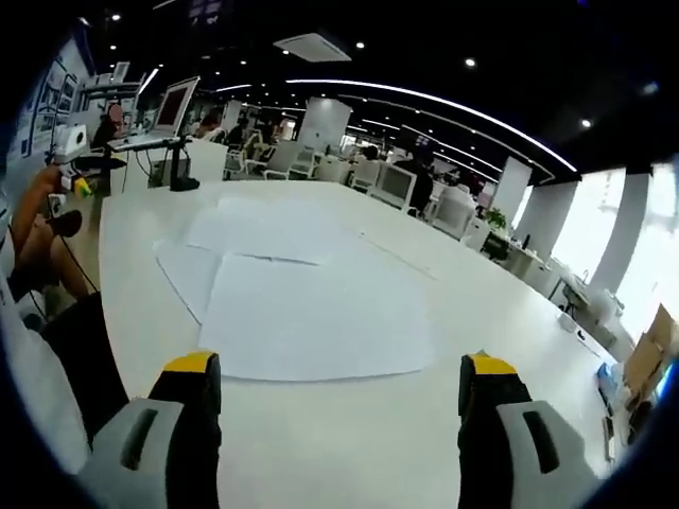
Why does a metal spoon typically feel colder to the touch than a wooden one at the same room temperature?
Metal conducts heat away from the skin more quickly than wood does.
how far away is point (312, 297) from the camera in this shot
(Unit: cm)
31 cm
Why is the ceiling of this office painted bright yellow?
The ceiling is not bright yellow; it is black.
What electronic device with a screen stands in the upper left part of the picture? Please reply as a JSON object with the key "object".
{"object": "laptop"}
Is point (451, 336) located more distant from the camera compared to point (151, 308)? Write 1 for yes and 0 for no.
1
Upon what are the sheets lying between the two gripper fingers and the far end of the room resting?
The sheets are resting on a white table.
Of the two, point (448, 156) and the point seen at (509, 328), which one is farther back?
point (448, 156)
